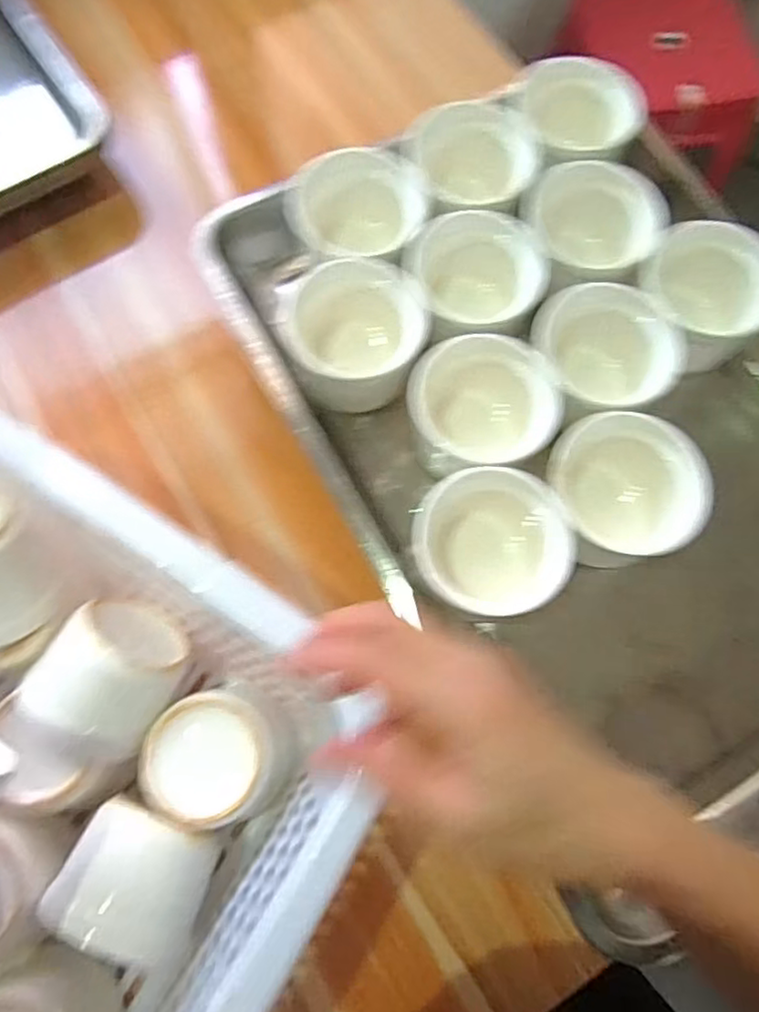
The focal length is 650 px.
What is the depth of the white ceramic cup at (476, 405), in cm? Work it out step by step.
Edges: (405, 403), (563, 403)
Actual size ≈ 11.7 cm
Size in the image = 563 − 405 = 158 px
Distance = focal length × actual size / size in the image = 650 × 11.7 / 158 = 48.1 cm
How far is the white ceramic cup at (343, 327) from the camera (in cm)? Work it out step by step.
Edges: (275, 326), (431, 326)
Actual size ≈ 11.7 cm
Size in the image = 431 − 275 = 156 px
Distance = focal length × actual size / size in the image = 650 × 11.7 / 156 = 48.7 cm
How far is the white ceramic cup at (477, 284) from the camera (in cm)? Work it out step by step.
Edges: (403, 265), (549, 265)
Actual size ≈ 11.5 cm
Size in the image = 549 − 403 = 146 px
Distance = focal length × actual size / size in the image = 650 × 11.5 / 146 = 51.2 cm
